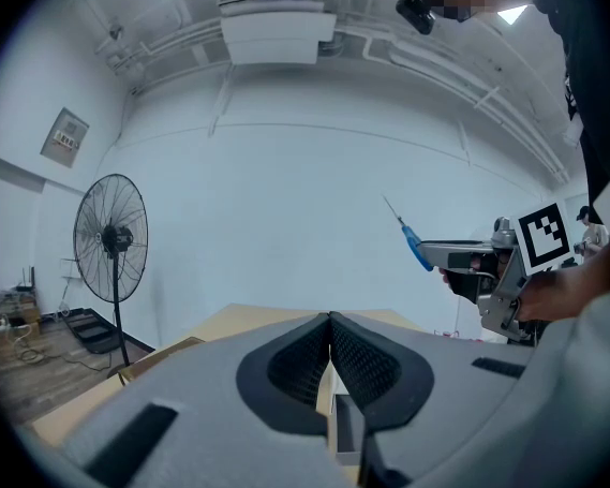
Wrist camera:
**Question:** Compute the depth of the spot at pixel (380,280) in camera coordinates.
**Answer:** 1.050 m

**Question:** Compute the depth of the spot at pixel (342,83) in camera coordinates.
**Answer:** 1.162 m

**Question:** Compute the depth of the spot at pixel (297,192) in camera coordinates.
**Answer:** 1.089 m

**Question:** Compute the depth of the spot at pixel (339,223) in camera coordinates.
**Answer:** 1.075 m

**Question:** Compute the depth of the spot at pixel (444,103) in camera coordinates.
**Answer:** 1.149 m

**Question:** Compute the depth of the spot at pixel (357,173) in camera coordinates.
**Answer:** 1.095 m

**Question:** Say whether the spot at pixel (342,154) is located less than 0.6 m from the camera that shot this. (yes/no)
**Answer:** no

